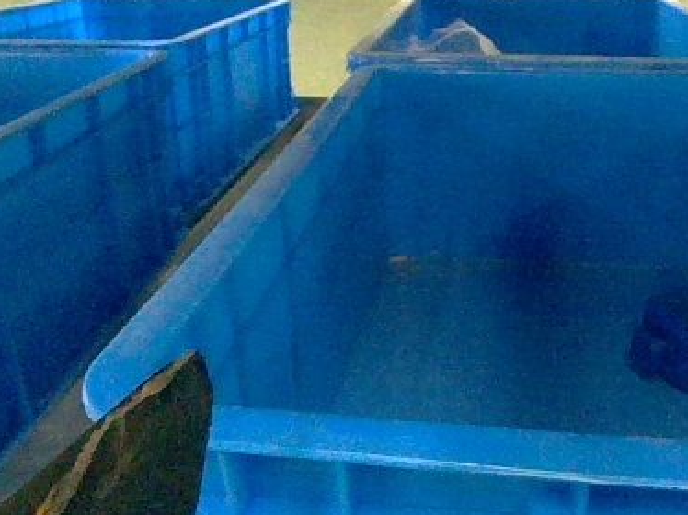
Q: For this image, determine the depth of the surface at (475, 479). Give it in centimeters. Number only.
A: 16.8
Q: Not the pixel distance, the real one: how far is the surface at (475, 479) from the blue bin @ (521, 449)? Give it in centimeters. Number only.
A: 1.3
Q: So is the blue bin @ (521, 449) further from the camera than 7.4 cm, would you say? (yes/no)
A: yes
Q: Can you measure the surface at (455, 499) to the surface at (219, 298)? Give it in centimeters. Number only.
A: 11.3
